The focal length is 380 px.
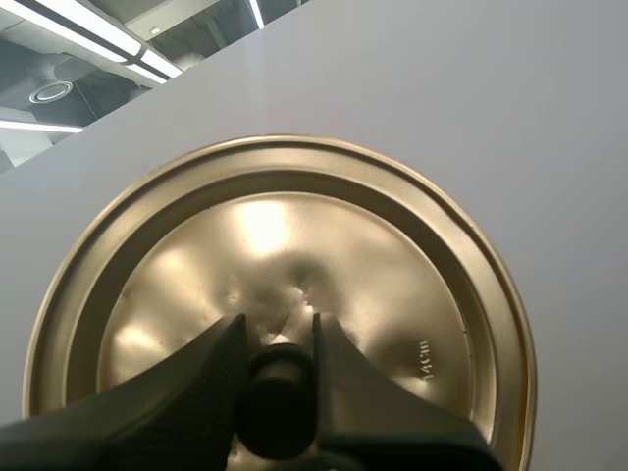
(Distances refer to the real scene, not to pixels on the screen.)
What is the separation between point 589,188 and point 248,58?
24.4 centimetres

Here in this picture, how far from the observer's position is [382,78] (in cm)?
26.0

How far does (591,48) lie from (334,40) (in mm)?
177

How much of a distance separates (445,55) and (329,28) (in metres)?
0.083

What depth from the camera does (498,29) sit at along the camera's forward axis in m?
0.264

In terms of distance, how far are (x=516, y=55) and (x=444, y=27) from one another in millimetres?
54

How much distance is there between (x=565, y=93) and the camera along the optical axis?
256mm

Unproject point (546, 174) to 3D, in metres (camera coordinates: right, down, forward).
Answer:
(0.149, -0.039, 0.249)

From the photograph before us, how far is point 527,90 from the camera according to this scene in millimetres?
258

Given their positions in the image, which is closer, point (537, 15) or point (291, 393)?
point (291, 393)

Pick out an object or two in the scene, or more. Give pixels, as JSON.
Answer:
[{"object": "lid", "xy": [392, 256]}]

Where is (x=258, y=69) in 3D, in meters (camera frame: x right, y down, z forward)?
(-0.043, -0.113, 0.261)

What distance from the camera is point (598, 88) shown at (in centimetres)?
25.6

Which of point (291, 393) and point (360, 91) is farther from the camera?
point (360, 91)

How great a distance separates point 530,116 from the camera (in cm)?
25.5

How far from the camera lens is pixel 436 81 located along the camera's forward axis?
26.0 centimetres

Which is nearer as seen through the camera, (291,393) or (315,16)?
(291,393)

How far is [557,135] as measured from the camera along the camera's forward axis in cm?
25.3
